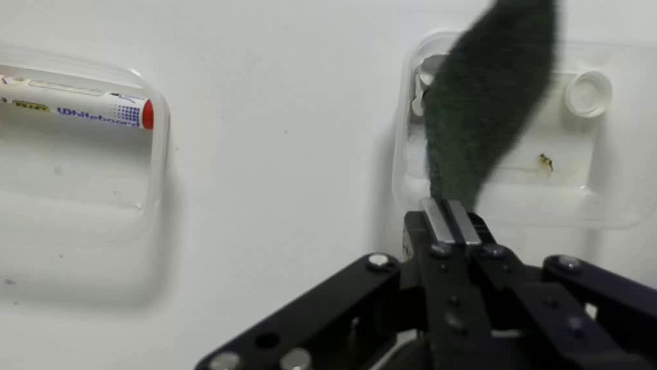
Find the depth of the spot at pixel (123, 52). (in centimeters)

approx. 31 cm

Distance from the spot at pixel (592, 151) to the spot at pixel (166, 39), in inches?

approx. 12 in

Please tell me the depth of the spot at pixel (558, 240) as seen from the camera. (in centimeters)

approx. 35 cm

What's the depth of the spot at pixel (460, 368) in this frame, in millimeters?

approx. 78 mm

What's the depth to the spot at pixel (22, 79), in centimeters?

approx. 30 cm

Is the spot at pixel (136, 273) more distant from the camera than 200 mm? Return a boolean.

true

